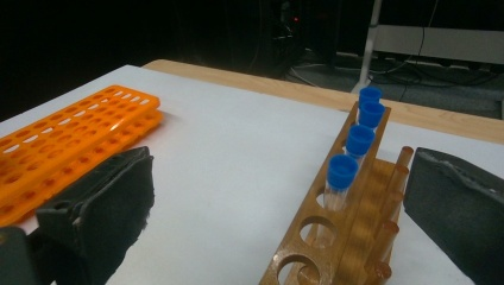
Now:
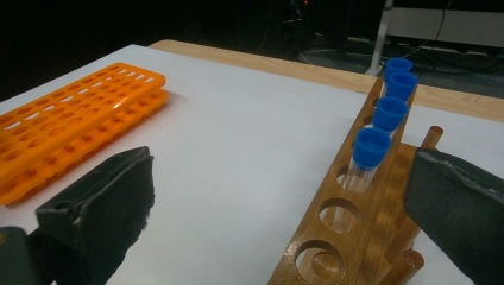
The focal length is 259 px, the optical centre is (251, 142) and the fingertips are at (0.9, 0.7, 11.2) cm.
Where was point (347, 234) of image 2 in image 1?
[324, 249]
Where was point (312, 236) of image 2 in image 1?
[292, 252]
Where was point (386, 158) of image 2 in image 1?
[358, 179]
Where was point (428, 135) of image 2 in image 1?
[401, 155]
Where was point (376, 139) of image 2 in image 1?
[345, 164]
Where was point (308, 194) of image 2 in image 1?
[294, 209]
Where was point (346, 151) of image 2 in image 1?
[324, 172]
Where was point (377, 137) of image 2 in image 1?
[346, 162]
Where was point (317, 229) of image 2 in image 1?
[297, 245]
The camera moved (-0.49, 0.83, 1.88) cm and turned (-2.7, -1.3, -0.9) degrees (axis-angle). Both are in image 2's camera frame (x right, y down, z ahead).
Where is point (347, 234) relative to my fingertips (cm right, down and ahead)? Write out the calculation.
In image 1: (324, 249)
Lens distortion: small
Without the rotation = (324, 249) rotated by (2.7, 1.3, 0.9) degrees = (327, 237)
Parallax in x = 327 - 347 = -20 px
Pixels from centre = 327 - 251 = 76 px
Depth = (focal length * move right - pixels from centre * move ahead) / parallax = (259 * (-0.49) - 76 * 1.88) / (-20) = (-126.91 - 142.88) / (-20) = -269.79 / (-20) = 13.5 cm
Right of the camera = (x - centre x) * depth / focal length = (347 - 251) * 13.5 / 259 = 5.0 cm
Down from the camera = (y - centre y) * depth / focal length = (234 - 142) * 13.5 / 259 = 4.8 cm
From the fingertips = (right, down, depth) - fingertips = (5.0, 4.8, 13.5) - (0.9, 0.7, 11.2) = (4.1, 4.1, 2.3) cm
Is that point where the fingertips would close? no
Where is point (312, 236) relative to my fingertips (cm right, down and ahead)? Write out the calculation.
In image 1: (292, 252)
Lens distortion: small
Without the rotation = (292, 252) rotated by (2.7, 1.3, 0.9) degrees = (296, 239)
Parallax in x = 296 - 312 = -16 px
Pixels from centre = 296 - 251 = 45 px
Depth = (focal length * move right - pixels from centre * move ahead) / parallax = (259 * (-0.49) - 45 * 1.88) / (-16) = (-126.91 - 84.6) / (-16) = -211.51 / (-16) = 13.2 cm
Right of the camera = (x - centre x) * depth / focal length = (312 - 251) * 13.2 / 259 = 3.1 cm
Down from the camera = (y - centre y) * depth / focal length = (236 - 142) * 13.2 / 259 = 4.8 cm
From the fingertips = (right, down, depth) - fingertips = (3.1, 4.8, 13.2) - (0.9, 0.7, 11.2) = (2.2, 4.1, 2.0) cm
Is that point where the fingertips would close? no
